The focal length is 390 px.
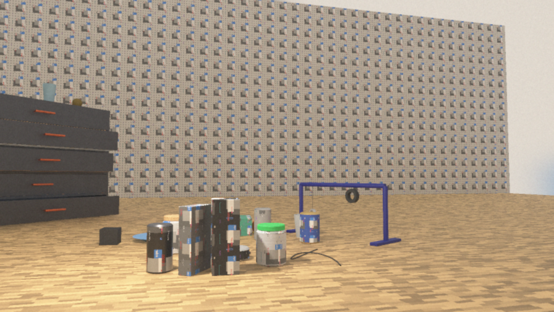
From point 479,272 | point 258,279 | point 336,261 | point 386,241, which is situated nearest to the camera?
point 258,279

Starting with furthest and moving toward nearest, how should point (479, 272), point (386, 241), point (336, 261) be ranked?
point (386, 241) > point (336, 261) > point (479, 272)

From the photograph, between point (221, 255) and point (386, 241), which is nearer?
point (221, 255)

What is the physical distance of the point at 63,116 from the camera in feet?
7.32

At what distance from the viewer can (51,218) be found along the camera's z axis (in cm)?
203.5

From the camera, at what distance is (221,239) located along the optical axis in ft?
3.19

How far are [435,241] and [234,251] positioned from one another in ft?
2.88

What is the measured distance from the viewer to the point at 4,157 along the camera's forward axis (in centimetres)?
191.3

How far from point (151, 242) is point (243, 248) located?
27.2cm

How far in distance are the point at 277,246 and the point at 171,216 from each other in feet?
1.23

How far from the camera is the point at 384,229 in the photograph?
1.43 metres

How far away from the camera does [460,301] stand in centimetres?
77.1

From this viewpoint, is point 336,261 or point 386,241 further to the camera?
point 386,241

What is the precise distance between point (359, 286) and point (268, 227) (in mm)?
300

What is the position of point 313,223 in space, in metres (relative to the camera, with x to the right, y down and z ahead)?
(0.132, 0.247, 1.428)

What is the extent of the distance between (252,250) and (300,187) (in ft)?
1.71

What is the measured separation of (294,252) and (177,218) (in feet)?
1.27

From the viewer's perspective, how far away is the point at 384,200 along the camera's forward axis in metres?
1.43

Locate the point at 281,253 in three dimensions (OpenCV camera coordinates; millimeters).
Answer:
(13, 266, 1067)

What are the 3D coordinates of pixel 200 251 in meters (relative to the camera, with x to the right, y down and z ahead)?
(-0.196, 0.244, 1.004)

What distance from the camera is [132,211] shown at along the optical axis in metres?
2.74

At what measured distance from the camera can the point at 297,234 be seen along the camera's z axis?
157.5cm
